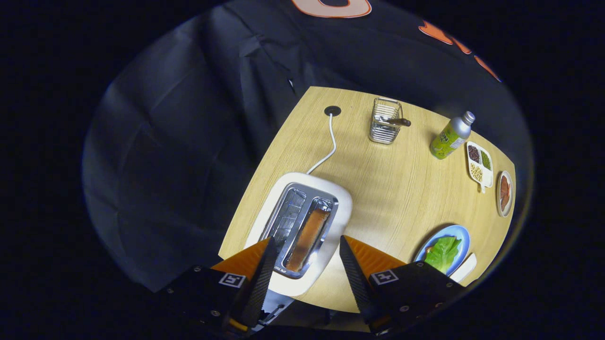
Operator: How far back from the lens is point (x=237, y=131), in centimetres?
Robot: 69.2 cm.
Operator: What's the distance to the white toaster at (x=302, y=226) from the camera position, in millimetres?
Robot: 205 mm.
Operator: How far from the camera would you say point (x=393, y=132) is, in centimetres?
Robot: 33.4 cm.
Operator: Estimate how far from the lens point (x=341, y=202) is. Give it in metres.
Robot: 0.202 m.
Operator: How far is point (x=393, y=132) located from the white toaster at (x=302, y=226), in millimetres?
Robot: 331 mm.
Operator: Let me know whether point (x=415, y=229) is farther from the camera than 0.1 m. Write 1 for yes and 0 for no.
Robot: 1
